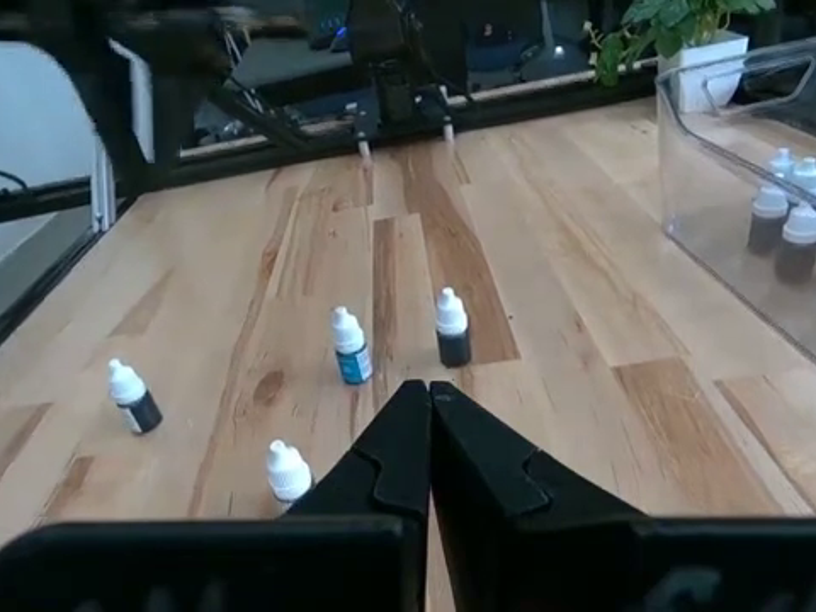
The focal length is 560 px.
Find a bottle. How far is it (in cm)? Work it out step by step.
Pixel: (141, 415)
Edges: (110, 360), (151, 431)
Span in the image = sqrt((151 - 110)**2 + (431 - 360)**2) = 82 px
Physical span ~ 4.9 cm
Distance from the camera = focal length * physical span / span in the image = 560 * 4.9 / 82 = 33.5 cm
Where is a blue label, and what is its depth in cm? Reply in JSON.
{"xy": [354, 362], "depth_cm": 32.6}
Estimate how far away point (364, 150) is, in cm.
68.5
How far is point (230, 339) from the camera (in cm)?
40.4
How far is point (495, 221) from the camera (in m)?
0.477
